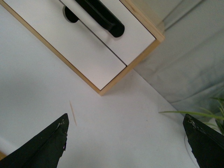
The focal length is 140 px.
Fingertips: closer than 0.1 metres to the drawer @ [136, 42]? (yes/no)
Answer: no
